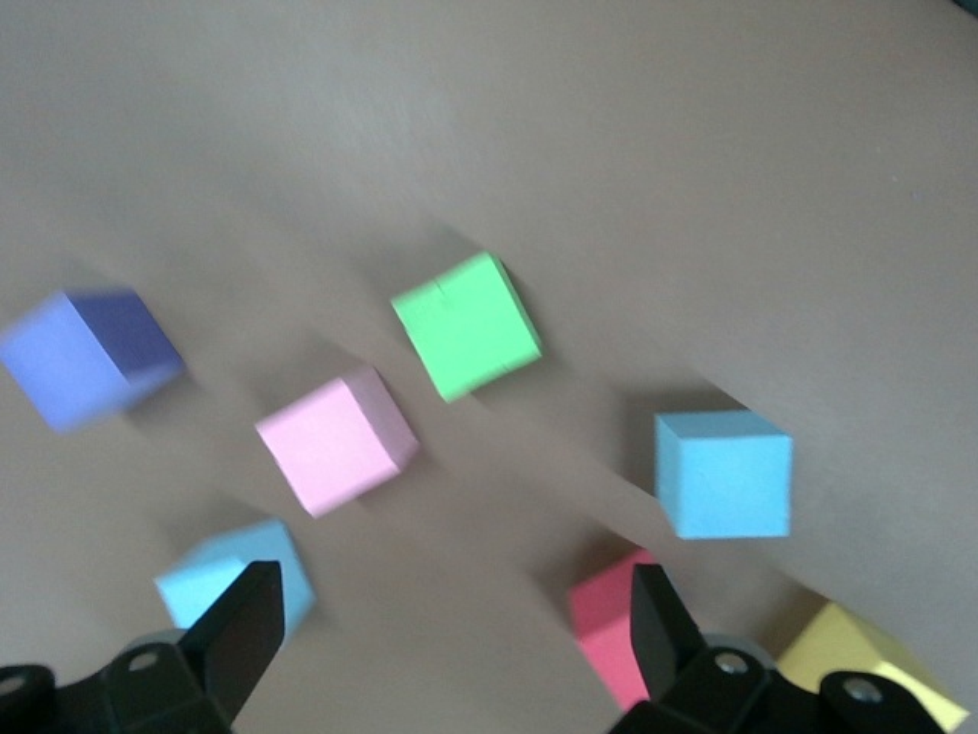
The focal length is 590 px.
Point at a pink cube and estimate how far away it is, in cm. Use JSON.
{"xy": [341, 439], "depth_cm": 34.2}
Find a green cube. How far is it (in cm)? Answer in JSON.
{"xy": [469, 329], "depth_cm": 32.4}
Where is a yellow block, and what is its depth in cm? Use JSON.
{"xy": [841, 641], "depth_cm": 37.7}
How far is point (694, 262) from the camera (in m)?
0.37
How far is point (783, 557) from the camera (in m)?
0.40
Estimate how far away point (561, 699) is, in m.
0.43
